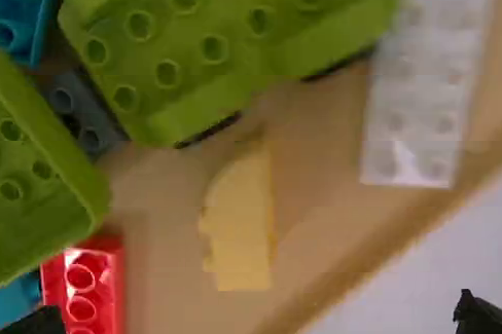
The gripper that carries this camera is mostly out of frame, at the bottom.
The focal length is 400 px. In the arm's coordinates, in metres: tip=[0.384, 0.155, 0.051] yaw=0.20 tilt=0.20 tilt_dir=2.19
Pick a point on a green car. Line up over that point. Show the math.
Green car: at (219, 20)
Spot straight below the gripper: (272, 242)
Error right in the image: about -0.016 m
Error up in the image: about 0.072 m
Image right, in the arm's axes = (cos(yaw), sin(yaw)) = (cos(0.20), sin(0.20)) = (0.980, 0.199)
Image up, in the arm's axes = (-sin(yaw), cos(yaw)) = (-0.199, 0.980)
Move = error right * image right + error up * image up = -0.016 * (0.980, 0.199) + 0.072 * (-0.199, 0.980) = (-0.030, 0.067) m
Goal = tip + move = (0.384, 0.155) + (-0.030, 0.067) = (0.354, 0.222) m
Length of the move = sqrt((-0.030)^2 + 0.067^2) = 0.073 m
Lined up before the move (within 0.02 m)? 0.073 >= 0.02, so no
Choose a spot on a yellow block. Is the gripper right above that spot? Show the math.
Yellow block: at (242, 219)
Spot straight below the gripper: (272, 242)
Error right in the image: about -0.010 m
Error up in the image: about 0.008 m
Image right, in the arm's axes = (cos(yaw), sin(yaw)) = (cos(0.20), sin(0.20)) = (0.980, 0.199)
Image up, in the arm's axes = (-sin(yaw), cos(yaw)) = (-0.199, 0.980)
Move = error right * image right + error up * image up = -0.010 * (0.980, 0.199) + 0.008 * (-0.199, 0.980) = (-0.011, 0.006) m
Goal = tip + move = (0.384, 0.155) + (-0.011, 0.006) = (0.373, 0.161) m
Length of the move = sqrt((-0.011)^2 + 0.006^2) = 0.013 m
Lined up (within 0.02 m)? 0.013 < 0.02, so yes
